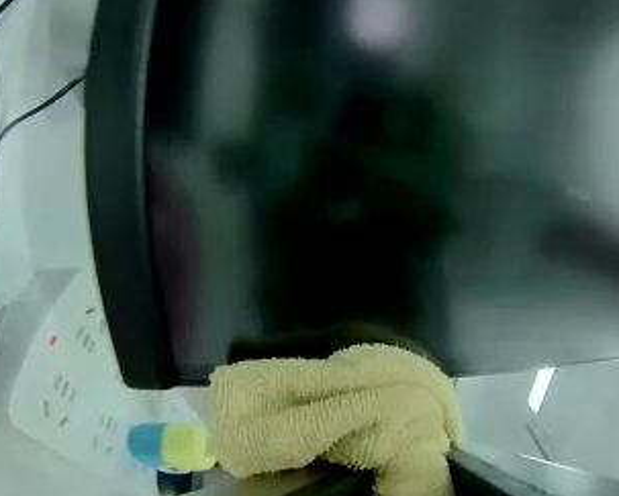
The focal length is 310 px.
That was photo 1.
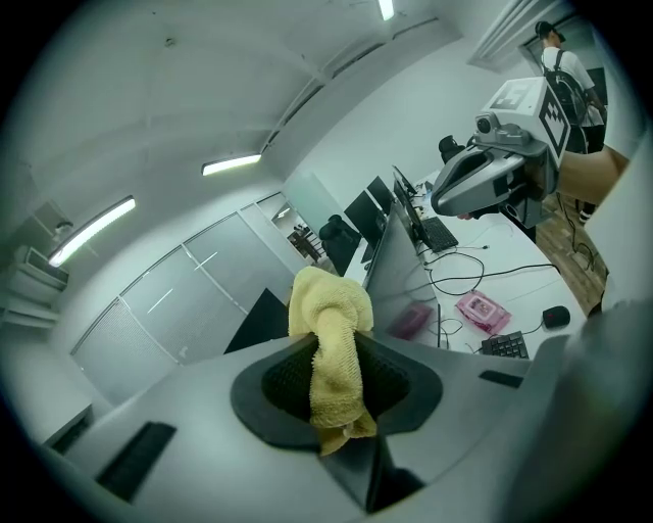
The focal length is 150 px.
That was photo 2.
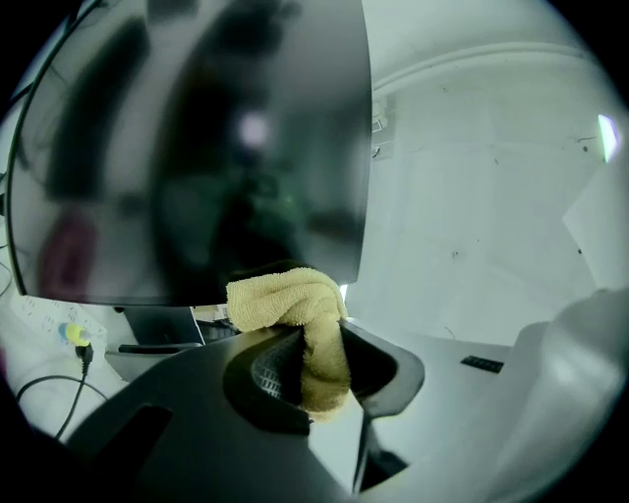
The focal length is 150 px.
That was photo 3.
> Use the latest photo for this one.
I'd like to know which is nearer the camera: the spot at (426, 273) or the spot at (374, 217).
spot at (426, 273)
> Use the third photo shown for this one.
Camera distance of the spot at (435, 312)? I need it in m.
1.87
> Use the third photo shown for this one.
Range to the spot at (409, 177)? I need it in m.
2.18
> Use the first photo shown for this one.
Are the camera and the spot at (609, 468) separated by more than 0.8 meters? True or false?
True
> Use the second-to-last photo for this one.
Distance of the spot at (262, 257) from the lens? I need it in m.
2.75
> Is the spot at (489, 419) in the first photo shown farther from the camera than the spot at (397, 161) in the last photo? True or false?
True
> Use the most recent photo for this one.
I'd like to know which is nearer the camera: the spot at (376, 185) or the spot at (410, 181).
spot at (410, 181)
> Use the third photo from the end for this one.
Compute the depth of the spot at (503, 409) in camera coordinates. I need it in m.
2.93
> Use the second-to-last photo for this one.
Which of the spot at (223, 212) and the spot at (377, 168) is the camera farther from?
spot at (377, 168)
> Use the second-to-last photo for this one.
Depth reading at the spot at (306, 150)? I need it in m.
3.16
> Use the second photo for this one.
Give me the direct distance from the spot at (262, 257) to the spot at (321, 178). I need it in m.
2.26
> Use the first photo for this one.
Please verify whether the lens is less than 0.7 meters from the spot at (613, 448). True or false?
False
